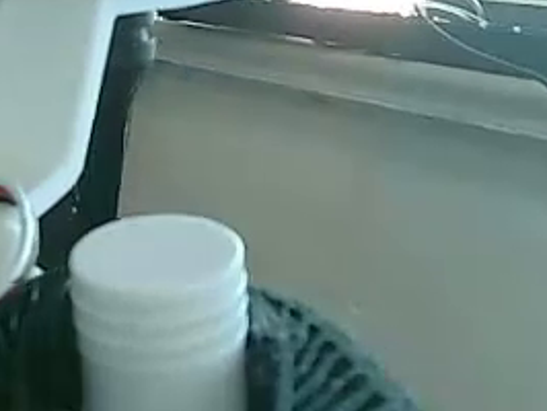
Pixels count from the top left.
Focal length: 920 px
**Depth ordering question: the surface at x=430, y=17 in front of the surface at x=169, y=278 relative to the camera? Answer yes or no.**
no

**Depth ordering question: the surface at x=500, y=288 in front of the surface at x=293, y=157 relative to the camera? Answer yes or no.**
yes

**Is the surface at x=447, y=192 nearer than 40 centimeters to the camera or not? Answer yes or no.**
no

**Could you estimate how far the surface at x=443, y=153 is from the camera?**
roughly 57.9 centimeters

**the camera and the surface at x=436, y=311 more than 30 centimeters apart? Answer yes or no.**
yes

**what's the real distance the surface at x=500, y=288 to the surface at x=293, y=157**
roughly 18.8 centimeters

